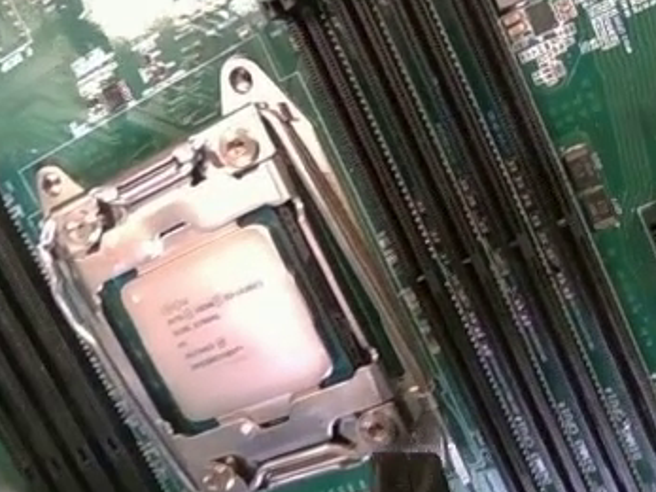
(1) Can you tell how far the motherboard at pixel (634, 55) is from the camera? Roughly is fine.
Solution: about 14 centimeters
(2) How far into the scene is point (530, 233), counting from the camera? Roughly is fine.
Solution: about 15 centimeters
(3) Say how far the motherboard at pixel (634, 55) is from point (265, 263). Roughly is fine.
Solution: about 8 centimeters
